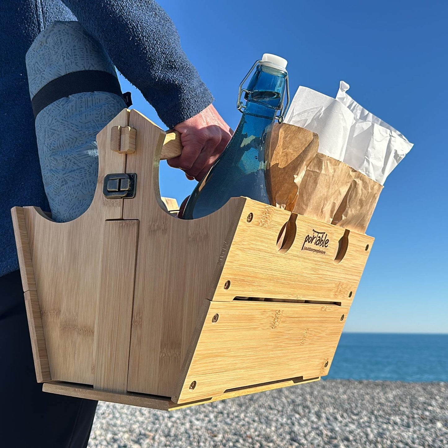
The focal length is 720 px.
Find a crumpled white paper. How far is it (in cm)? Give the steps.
Pixel: (349, 131)
Edges: (294, 96), (397, 162)
Span in the image = √((397 - 294)² + (162 - 96)²) = 122 px
Real span ≈ 18.8 cm
Depth = focal length × real span / span in the image = 720 × 18.8 / 122 = 111.0 cm
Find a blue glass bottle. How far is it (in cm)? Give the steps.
Pixel: (244, 144)
Edges: (205, 215), (281, 58)
Span in the image = √((281 - 205)² + (215 - 58)²) = 174 px
Real span ≈ 23.3 cm
Depth = focal length × real span / span in the image = 720 × 23.3 / 174 = 96.4 cm
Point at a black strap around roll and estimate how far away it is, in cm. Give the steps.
Pixel: (77, 87)
Edges: (33, 96), (117, 80)
Span in the image = √((117 - 33)² + (96 - 80)²) = 86 px
Real span ≈ 11.6 cm
Depth = focal length × real span / span in the image = 720 × 11.6 / 86 = 97.1 cm
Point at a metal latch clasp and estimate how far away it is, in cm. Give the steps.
Pixel: (120, 185)
Edges: (102, 189), (136, 182)
Span in the image = √((136 - 102)² + (189 - 182)²) = 35 px
Real span ≈ 4.3 cm
Depth = focal length × real span / span in the image = 720 × 4.3 / 35 = 88.5 cm
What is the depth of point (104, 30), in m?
0.919
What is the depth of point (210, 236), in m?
0.856
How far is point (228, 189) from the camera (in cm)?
94.9
